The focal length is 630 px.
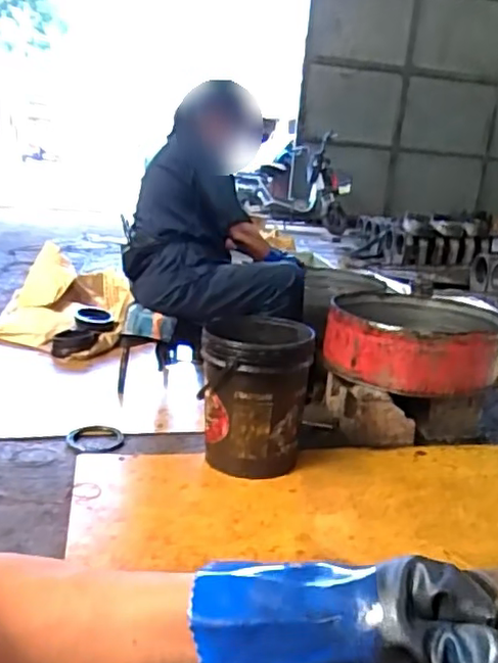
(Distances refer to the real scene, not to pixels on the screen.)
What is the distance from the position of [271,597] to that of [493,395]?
8.281 ft

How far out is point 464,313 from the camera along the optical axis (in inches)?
99.69

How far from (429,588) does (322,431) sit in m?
1.782

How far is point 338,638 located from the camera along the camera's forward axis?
14.46 inches

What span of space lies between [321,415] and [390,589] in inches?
77.02

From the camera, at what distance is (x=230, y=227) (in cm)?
227.2

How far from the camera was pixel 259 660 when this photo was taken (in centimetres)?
36.6

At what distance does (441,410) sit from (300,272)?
2.219 ft

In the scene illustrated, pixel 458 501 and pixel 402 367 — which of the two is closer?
pixel 458 501

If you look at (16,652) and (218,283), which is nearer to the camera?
(16,652)

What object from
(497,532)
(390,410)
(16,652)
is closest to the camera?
(16,652)

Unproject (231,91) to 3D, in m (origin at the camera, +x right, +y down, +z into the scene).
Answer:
(-0.060, -0.874, 2.460)

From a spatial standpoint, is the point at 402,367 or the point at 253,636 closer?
the point at 253,636

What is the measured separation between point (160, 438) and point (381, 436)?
710mm

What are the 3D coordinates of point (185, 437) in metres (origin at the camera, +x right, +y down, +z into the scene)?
(-0.197, 0.346, 1.985)

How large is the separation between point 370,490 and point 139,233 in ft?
4.206

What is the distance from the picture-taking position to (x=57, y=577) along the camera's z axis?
382mm

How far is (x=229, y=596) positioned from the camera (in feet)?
1.273

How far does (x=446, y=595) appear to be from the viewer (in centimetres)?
37.3

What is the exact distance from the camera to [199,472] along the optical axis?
5.822ft

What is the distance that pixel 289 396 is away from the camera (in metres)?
1.681

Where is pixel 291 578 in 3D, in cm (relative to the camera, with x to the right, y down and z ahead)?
(2.9, 16.5, 40.3)

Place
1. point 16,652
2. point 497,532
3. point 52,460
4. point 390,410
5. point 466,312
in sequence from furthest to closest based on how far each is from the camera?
point 466,312
point 390,410
point 52,460
point 497,532
point 16,652
